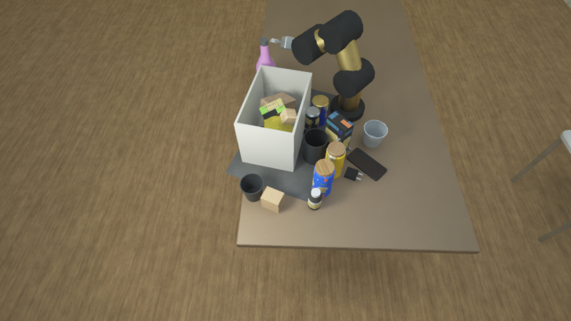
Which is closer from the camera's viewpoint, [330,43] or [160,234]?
[330,43]

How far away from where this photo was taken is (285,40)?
127.4cm

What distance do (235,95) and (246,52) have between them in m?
0.522

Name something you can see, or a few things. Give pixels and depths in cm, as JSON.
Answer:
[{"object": "cup", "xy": [374, 131], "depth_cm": 124.4}, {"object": "bottle", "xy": [315, 199], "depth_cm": 102.3}, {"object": "box", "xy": [273, 199], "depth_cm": 103.5}]

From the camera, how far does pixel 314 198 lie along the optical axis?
40.21 inches

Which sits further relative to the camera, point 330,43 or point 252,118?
point 252,118

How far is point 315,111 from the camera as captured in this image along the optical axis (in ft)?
3.808

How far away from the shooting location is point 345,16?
1066mm

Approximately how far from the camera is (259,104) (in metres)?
1.247

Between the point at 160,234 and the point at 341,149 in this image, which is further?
the point at 160,234

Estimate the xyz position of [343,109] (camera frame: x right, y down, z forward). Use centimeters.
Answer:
(23.9, -21.0, 128.5)

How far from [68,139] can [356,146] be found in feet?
6.615

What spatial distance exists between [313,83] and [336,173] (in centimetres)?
51.4

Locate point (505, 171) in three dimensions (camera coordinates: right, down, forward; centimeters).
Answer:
(139.6, 6.7, 198.9)

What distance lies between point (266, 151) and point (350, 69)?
426 millimetres

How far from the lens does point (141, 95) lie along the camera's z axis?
7.882 feet

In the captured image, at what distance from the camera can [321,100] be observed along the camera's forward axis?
120.8cm

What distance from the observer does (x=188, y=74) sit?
253.6cm
